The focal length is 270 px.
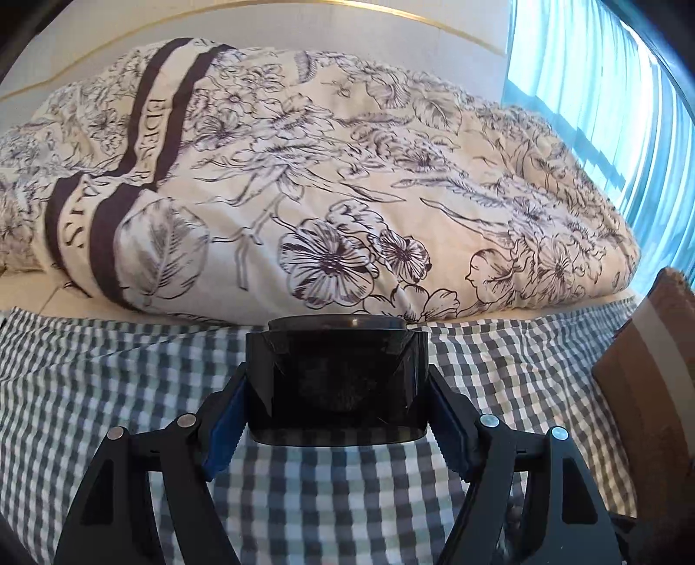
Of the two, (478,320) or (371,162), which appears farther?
(371,162)

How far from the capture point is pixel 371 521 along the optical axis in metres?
0.12

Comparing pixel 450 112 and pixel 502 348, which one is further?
pixel 450 112

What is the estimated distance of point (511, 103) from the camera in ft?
2.56

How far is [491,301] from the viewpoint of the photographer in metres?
0.23

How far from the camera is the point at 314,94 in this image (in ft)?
1.19

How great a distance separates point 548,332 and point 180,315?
0.36 metres

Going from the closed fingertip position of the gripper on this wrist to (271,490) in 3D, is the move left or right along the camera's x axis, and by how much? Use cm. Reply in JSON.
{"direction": "left", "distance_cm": 3.8}

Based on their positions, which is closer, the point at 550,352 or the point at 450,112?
the point at 550,352

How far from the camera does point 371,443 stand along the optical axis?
88 millimetres

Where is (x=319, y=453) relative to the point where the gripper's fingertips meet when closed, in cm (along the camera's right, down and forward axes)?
(-1.0, 6.2, 1.6)

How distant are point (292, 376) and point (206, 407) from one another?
0.109 ft

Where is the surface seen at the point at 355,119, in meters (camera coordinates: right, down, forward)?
(0.029, -0.285, 0.358)

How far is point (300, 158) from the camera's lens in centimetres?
29.1

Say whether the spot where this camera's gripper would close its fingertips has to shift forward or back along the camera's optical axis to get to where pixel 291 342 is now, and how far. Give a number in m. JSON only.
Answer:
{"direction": "back", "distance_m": 0.040}

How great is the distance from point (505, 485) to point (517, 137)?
55.1 centimetres

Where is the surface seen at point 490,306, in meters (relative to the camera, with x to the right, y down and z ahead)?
(0.147, 0.007, 0.227)

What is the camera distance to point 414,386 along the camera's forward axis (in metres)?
0.09

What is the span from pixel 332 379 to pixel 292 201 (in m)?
0.17

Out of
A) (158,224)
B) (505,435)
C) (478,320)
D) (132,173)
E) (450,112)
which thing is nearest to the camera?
(505,435)

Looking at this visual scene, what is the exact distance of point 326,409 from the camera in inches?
3.47

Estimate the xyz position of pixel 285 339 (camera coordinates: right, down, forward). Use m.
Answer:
(-0.018, 0.014, 0.091)

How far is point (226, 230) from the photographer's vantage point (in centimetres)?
18.5

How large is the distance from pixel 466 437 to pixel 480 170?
38.4 cm

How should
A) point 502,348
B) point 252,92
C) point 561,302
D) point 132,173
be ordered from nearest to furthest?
1. point 502,348
2. point 561,302
3. point 132,173
4. point 252,92

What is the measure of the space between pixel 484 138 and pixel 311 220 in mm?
377

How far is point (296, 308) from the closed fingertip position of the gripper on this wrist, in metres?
0.07
